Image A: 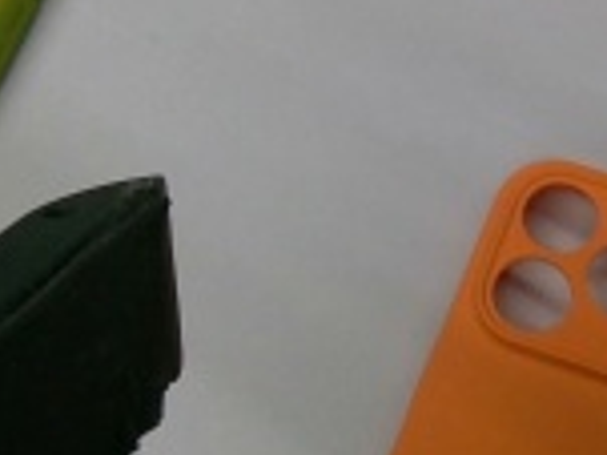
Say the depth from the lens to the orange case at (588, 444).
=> About 16.9 centimetres.
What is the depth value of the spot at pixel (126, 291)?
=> About 7.4 centimetres.
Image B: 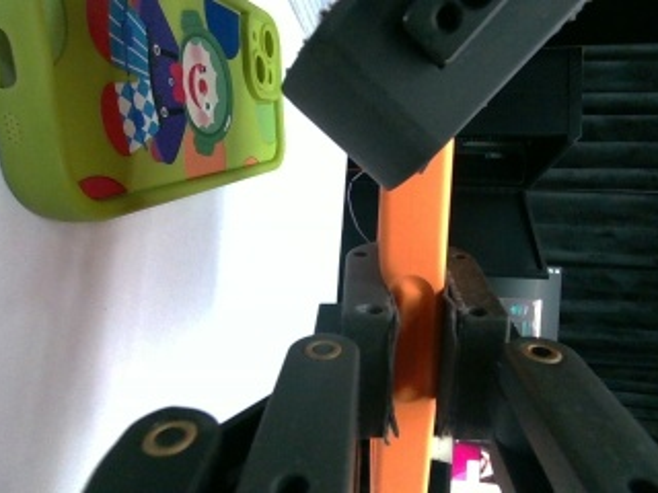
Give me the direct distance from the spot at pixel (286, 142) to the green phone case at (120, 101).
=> About 18.1 centimetres.
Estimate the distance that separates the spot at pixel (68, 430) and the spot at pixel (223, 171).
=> About 10.7 centimetres.
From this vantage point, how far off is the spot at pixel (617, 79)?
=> About 158.7 centimetres.
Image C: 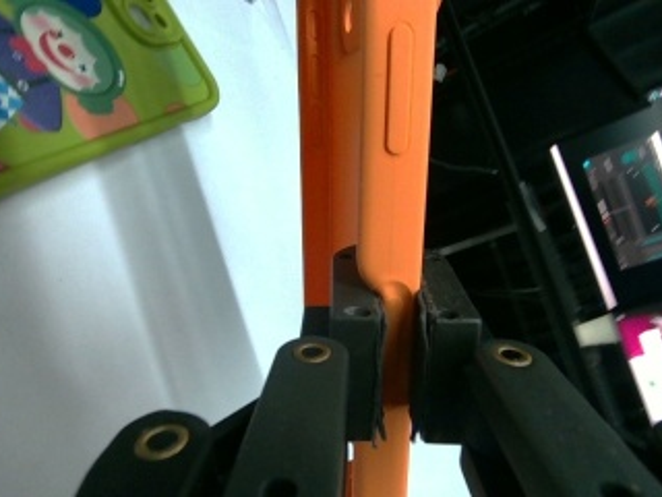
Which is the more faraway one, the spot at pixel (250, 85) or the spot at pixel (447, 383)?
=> The spot at pixel (250, 85).
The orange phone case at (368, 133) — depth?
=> About 7.5 centimetres.
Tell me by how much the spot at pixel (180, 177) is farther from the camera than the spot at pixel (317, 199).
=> About 8.5 centimetres.
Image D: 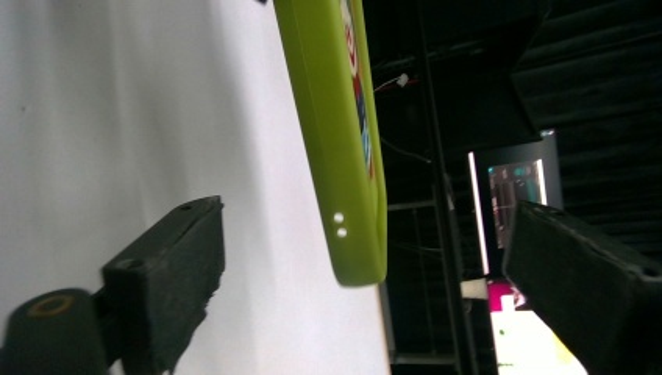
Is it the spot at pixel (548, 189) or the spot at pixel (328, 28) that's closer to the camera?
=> The spot at pixel (328, 28).
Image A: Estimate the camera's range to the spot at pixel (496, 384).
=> About 17.9 centimetres.
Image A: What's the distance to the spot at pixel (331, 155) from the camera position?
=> About 22.2 centimetres.
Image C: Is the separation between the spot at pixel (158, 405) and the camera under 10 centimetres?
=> Nope.
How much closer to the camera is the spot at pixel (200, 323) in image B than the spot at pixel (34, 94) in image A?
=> 5.1 centimetres.
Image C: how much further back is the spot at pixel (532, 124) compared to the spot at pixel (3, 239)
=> About 99.3 centimetres.
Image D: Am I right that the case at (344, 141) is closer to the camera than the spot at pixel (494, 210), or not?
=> Yep.
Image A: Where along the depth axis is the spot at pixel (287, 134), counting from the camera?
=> About 22.7 centimetres.
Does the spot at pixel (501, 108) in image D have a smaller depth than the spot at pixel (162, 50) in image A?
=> Nope.
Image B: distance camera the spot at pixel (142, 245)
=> About 15.9 centimetres.
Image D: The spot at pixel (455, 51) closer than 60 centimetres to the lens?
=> Nope.
